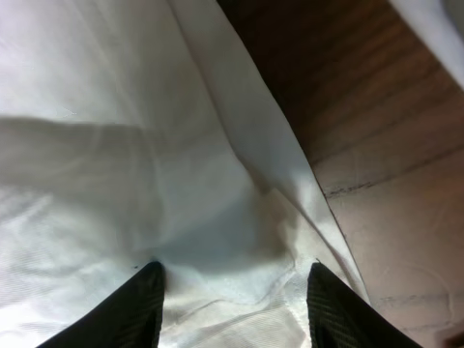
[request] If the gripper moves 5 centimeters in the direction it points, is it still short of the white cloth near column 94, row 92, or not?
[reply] Nope.
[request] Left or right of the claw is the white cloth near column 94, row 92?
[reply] Left.
